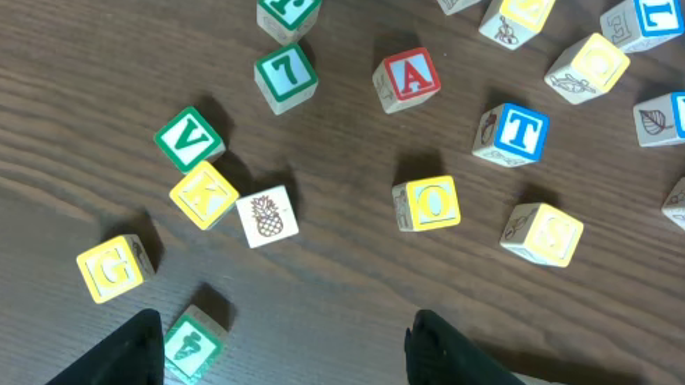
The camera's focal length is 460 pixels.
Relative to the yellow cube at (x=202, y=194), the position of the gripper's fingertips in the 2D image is lower.
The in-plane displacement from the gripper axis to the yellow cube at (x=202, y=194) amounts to 4.6 centimetres to the left and 5.4 centimetres down.
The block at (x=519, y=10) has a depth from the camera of 28.7 centimetres.
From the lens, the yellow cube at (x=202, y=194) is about 26.4 centimetres away.
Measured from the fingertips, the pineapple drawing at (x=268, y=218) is 16.9 centimetres away.
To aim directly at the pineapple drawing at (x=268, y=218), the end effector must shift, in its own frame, down.
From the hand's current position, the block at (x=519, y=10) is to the right.
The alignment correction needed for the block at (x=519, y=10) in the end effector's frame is 15.2 centimetres to the right and 4.1 centimetres up.
